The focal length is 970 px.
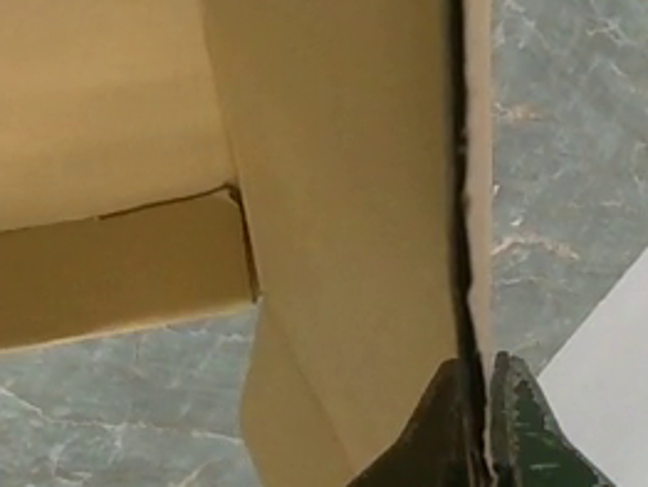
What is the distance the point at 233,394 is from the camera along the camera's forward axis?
0.619m

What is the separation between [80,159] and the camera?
39.5cm

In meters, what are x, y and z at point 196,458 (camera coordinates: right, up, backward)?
(-0.078, -0.136, -0.633)

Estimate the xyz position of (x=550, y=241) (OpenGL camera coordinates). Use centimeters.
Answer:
(17.3, 0.2, -72.7)

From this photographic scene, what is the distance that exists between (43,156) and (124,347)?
7.12 inches

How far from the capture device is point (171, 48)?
1.224 feet

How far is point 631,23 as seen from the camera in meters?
0.640

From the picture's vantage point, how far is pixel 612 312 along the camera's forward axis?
0.851 meters

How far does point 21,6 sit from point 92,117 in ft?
0.164

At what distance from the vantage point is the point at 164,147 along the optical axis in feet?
1.312

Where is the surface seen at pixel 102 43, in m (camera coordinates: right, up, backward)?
(-0.077, 0.071, -0.366)

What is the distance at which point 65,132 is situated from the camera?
38.6cm

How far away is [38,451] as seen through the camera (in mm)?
554

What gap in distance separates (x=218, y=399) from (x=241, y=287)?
0.752 feet

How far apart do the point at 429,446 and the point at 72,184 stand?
317 millimetres

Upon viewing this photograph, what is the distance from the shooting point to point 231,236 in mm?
412

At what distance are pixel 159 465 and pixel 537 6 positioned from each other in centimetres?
36.4
